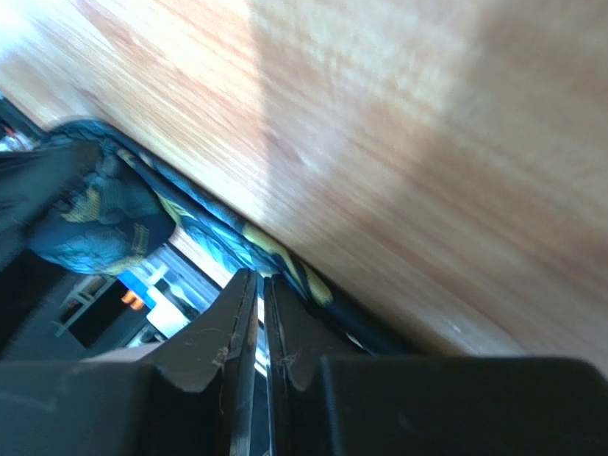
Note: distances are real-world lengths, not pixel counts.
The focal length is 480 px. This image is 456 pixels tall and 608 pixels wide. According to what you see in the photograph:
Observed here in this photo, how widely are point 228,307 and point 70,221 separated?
97 mm

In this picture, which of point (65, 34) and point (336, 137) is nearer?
point (336, 137)

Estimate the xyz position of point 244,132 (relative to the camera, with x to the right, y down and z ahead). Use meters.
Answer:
(-0.011, -0.018, 0.089)

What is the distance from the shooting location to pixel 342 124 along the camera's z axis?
6.5 centimetres

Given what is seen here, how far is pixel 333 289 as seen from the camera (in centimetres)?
12.6

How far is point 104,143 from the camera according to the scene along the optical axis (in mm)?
177

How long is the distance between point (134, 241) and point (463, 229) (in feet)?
0.50

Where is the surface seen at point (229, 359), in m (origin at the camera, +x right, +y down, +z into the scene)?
(-0.013, 0.023, 0.082)

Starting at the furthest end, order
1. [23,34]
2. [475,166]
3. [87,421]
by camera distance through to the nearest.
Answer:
1. [23,34]
2. [475,166]
3. [87,421]

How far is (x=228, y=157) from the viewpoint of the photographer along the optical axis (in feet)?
0.35

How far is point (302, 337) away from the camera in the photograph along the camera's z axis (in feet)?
0.30

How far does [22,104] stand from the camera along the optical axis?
351 mm

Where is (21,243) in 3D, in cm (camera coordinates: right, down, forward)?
(-10.5, 0.6, 16.7)

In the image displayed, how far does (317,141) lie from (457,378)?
46 mm

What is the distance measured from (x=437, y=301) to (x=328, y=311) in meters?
0.04

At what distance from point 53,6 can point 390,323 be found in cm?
11.5

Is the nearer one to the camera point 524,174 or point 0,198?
point 524,174

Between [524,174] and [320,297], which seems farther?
[320,297]

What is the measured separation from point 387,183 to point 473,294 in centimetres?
2.4

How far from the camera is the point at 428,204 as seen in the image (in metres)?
0.07

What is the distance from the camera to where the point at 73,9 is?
0.338ft

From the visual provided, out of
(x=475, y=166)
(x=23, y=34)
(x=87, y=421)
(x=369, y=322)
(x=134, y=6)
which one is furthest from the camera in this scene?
(x=23, y=34)

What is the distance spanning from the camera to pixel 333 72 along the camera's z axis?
57mm
